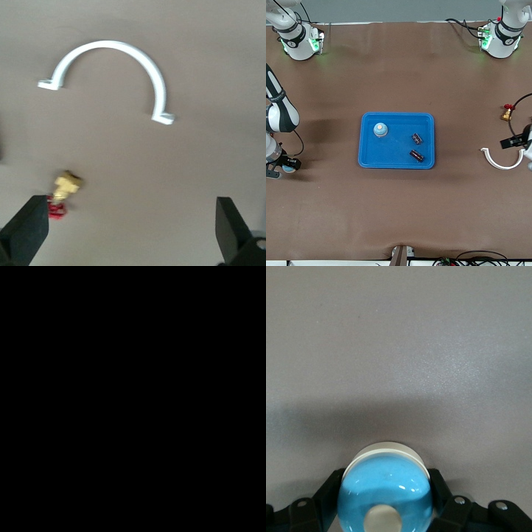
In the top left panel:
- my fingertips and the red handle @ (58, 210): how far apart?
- 37.0 centimeters
